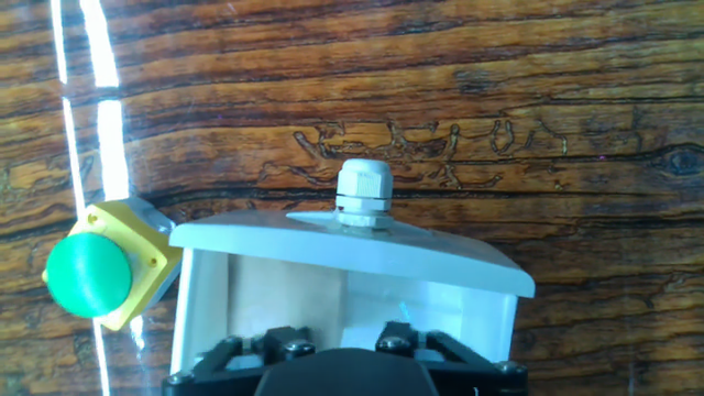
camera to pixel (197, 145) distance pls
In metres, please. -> approximately 0.419 metres
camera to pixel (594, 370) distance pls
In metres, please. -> approximately 0.415 metres
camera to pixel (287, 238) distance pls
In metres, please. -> approximately 0.226 metres
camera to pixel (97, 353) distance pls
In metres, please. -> approximately 0.438 metres
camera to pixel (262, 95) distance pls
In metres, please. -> approximately 0.413 metres
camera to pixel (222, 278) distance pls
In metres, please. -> approximately 0.222 metres
